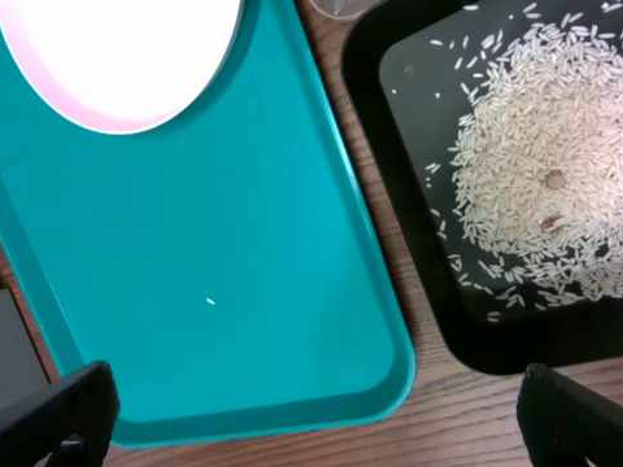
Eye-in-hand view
Okay, the surface at (543, 225) versus the surface at (229, 79): which one's closer to the camera?

the surface at (543, 225)

So how far is the surface at (543, 225) from the surface at (229, 79), in centimetres? Round it.

about 20 cm

hey which is further back, the surface at (435, 252) or the surface at (331, 341)

the surface at (331, 341)

How far away does the surface at (571, 266) sit from the point where this was shot, in centimetres? Round it.

about 22 cm

